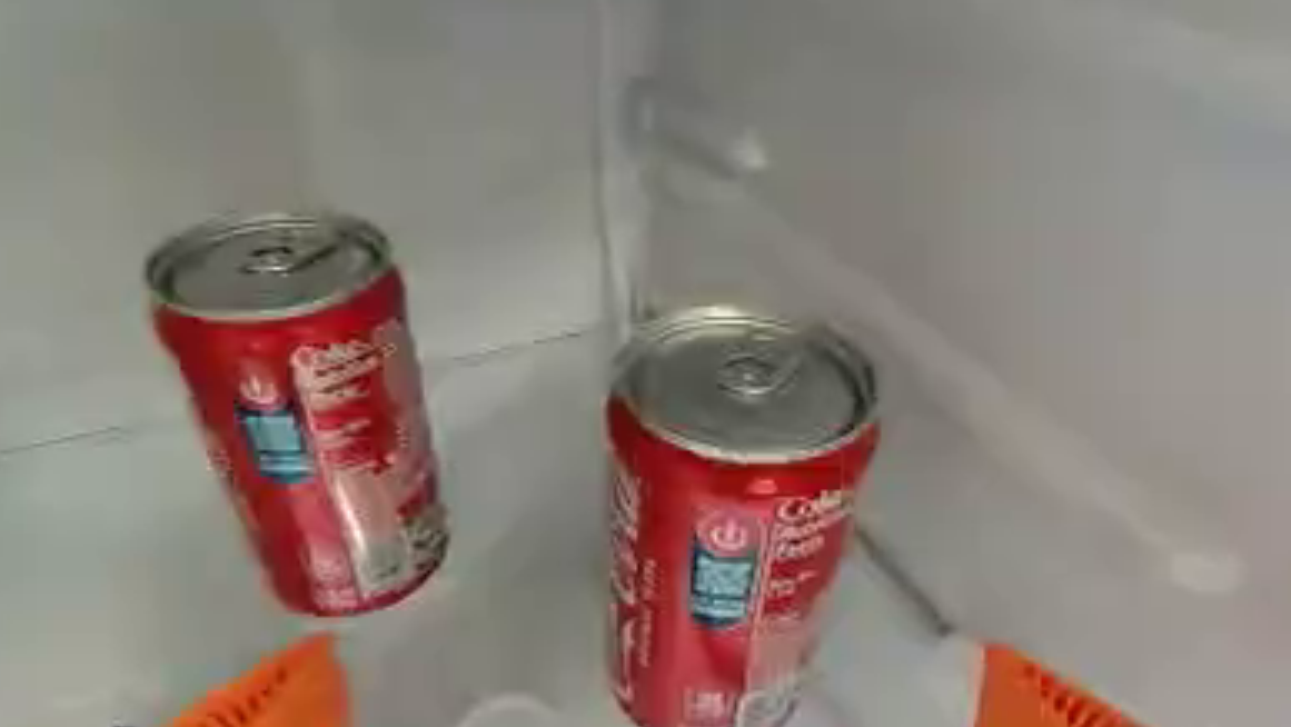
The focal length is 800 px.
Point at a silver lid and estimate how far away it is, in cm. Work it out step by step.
Pixel: (742, 385)
Edge pixels: (615, 385), (875, 385)
Apparent size = 875 - 615 = 260 px
Real size ≈ 5.3 cm
Depth = focal length · real size / apparent size = 800 · 5.3 / 260 = 16.3 cm
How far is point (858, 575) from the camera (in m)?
0.273
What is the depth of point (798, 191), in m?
0.251
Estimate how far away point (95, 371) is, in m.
0.302
